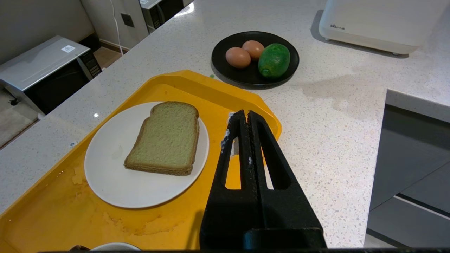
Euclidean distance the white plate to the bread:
4 inches
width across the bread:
4 inches
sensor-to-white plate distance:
14 inches
